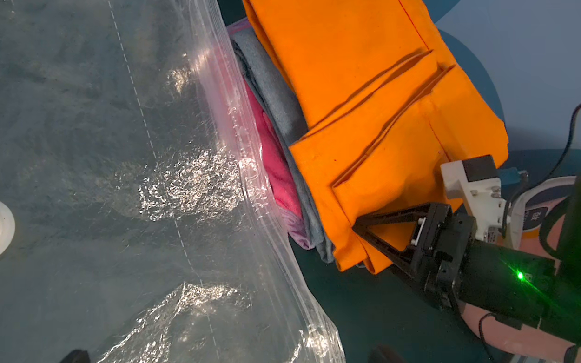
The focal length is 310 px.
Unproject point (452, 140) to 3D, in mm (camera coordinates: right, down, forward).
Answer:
(170, -43, 378)

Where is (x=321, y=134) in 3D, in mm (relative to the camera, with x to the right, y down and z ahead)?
(27, -44, 320)

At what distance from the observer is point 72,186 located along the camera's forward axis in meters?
0.247

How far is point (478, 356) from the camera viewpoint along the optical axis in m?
0.503

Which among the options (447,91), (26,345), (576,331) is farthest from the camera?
(447,91)

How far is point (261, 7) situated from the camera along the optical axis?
12.11 inches

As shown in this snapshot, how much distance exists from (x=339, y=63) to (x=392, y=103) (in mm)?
71

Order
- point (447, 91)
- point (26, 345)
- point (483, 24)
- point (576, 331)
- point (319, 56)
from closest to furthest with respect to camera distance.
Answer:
point (26, 345) < point (576, 331) < point (319, 56) < point (447, 91) < point (483, 24)

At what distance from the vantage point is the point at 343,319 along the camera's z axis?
15.34 inches

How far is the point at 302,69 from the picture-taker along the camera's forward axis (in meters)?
0.320

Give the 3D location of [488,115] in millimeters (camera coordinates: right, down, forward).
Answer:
(215, -71, 399)

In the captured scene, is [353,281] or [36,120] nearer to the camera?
[36,120]

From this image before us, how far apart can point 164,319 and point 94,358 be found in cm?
6.1

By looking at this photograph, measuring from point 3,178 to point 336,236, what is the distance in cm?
30.9

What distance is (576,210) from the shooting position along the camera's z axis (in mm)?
263

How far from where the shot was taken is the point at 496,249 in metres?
0.305

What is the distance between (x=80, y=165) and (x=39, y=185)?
0.118 feet

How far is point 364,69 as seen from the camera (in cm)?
35.0

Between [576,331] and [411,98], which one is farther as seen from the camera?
[411,98]

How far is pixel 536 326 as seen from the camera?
0.293 meters

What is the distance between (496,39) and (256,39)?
1.155ft

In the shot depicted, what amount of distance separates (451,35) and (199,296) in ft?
1.623
